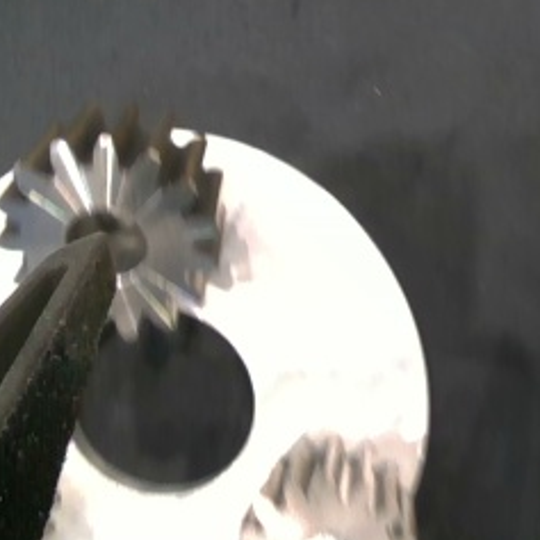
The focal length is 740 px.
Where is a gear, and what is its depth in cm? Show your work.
Location: (117, 183)
Edge pixels: (23, 160), (216, 267)
Size in pixels = √((216 − 23)² + (267 − 160)²) = 221 px
Real size ≈ 4.2 cm
Depth = focal length × real size / size in pixels = 740 × 4.2 / 221 = 14.1 cm
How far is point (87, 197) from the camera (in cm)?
14.1
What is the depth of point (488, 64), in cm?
18.5
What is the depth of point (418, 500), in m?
0.198
